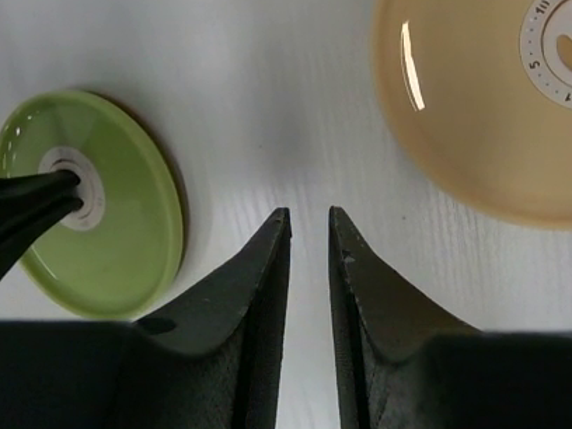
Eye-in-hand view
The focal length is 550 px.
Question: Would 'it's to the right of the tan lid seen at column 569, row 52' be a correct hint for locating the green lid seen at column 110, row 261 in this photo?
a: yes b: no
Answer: b: no

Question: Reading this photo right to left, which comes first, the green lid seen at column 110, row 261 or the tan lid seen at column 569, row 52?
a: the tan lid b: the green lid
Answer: a: the tan lid

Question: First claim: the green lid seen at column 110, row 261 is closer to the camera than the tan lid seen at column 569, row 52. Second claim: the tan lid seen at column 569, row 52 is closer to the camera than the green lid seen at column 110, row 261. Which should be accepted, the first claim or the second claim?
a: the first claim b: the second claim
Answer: b: the second claim

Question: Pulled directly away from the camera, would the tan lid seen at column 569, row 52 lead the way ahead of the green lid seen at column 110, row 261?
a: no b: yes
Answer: a: no

